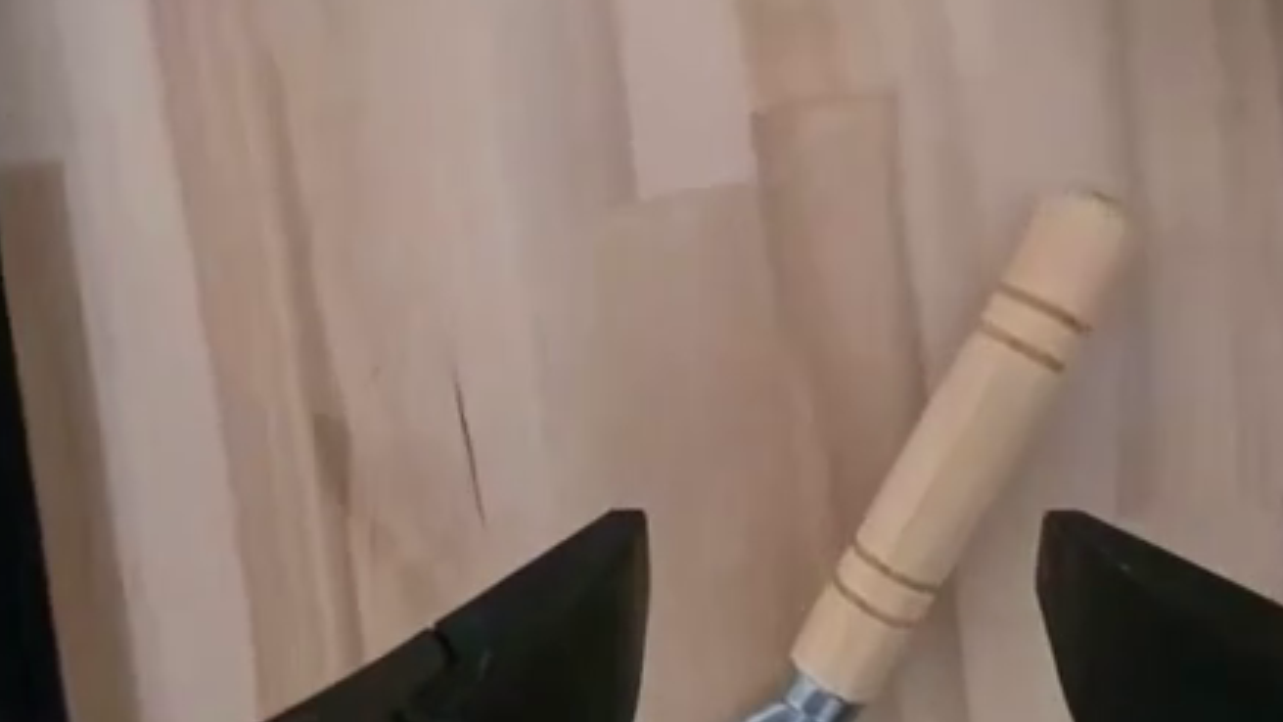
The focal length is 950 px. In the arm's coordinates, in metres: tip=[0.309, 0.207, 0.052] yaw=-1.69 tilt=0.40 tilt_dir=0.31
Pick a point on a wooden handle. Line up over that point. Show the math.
Wooden handle: at (987, 403)
Spot straight below the gripper: (880, 512)
Error right in the picture ≈ 0.018 m
Error up in the picture ≈ 0.018 m
Picture right, in the arm's axes = (cos(yaw), sin(yaw)) = (cos(-1.69), sin(-1.69)) = (-0.119, -0.993)
Picture up, in the arm's axes = (-sin(yaw), cos(yaw)) = (0.993, -0.119)
Move = error right × picture right + error up × picture up = 0.018 × (-0.119, -0.993) + 0.018 × (0.993, -0.119) = (0.016, -0.020) m
Target = tip + move = (0.309, 0.207) + (0.016, -0.020) = (0.325, 0.187) m
Distance to move = √(0.016² + (-0.020)²) = 0.026 m
Lined up before the move (within 0.02 m)? 0.026 ≥ 0.02, so no
